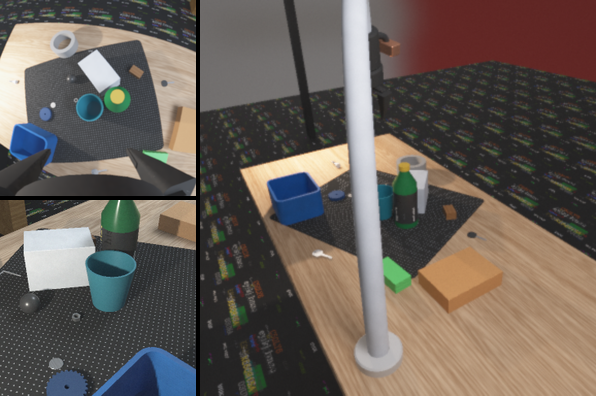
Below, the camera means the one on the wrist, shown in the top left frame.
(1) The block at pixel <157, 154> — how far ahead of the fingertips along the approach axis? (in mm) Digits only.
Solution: 237
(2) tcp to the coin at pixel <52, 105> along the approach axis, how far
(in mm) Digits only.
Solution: 377
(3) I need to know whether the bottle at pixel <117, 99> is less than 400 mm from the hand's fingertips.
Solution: yes
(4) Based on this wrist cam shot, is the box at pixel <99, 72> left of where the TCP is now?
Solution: no
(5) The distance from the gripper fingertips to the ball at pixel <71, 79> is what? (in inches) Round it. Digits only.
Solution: 14
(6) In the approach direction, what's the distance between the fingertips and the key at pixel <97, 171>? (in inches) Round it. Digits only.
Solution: 11
